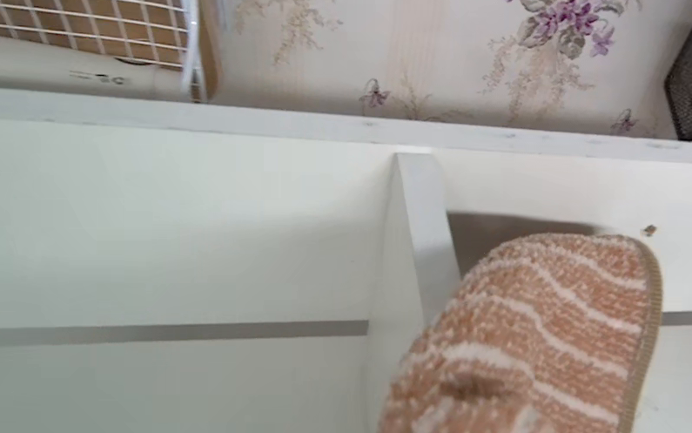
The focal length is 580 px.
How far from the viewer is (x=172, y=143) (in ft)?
0.580

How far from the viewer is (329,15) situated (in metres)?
0.460

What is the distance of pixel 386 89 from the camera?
49.8cm

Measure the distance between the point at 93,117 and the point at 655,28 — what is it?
441 mm

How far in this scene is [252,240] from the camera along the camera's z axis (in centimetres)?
20.3

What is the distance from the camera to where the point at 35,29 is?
338mm

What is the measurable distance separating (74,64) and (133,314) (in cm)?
14.6

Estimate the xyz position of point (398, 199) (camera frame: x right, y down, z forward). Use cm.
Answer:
(1.7, -0.5, 17.8)

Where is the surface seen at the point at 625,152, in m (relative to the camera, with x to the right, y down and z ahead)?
(0.095, -0.021, 0.185)

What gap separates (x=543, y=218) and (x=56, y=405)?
0.190m

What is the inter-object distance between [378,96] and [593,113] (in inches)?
7.70

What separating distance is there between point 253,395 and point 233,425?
0.013 metres

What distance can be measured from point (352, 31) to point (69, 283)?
1.021 feet

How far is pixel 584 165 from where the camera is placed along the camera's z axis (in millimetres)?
184

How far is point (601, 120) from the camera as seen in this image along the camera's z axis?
0.508m

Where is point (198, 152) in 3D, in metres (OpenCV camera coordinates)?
(-0.039, -0.017, 0.179)

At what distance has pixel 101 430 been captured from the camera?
0.772 feet

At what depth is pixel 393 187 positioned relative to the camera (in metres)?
0.185
